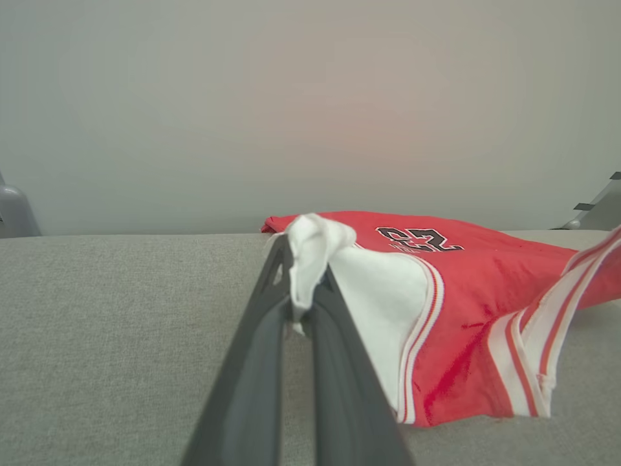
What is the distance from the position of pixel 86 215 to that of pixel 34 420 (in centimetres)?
42.5

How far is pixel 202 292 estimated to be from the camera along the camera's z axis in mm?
261

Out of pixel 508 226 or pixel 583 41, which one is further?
pixel 508 226

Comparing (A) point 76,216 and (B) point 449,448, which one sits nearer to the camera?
(B) point 449,448

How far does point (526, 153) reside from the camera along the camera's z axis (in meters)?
0.60

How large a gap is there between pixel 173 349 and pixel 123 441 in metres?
0.06

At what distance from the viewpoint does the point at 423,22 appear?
1.320 ft

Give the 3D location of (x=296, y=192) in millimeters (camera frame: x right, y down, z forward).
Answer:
(-25, -72, 551)

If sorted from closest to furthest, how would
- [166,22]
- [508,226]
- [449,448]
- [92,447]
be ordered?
[92,447] → [449,448] → [166,22] → [508,226]

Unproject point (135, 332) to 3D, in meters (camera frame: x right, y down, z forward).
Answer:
(-0.126, 0.072, 0.217)

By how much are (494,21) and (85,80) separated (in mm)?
539

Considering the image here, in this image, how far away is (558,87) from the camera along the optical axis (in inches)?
20.26

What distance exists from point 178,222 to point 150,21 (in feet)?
1.02

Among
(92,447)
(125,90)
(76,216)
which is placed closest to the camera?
(92,447)

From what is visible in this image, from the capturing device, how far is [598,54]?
1.593 feet

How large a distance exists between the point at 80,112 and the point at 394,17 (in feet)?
1.40

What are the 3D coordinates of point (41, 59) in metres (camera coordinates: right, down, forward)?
(-0.323, -0.209, 0.334)

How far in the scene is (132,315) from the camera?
0.744ft

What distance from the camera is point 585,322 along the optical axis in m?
0.37

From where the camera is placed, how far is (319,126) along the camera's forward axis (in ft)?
1.55

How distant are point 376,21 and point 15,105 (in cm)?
47.7

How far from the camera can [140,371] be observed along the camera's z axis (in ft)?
0.65
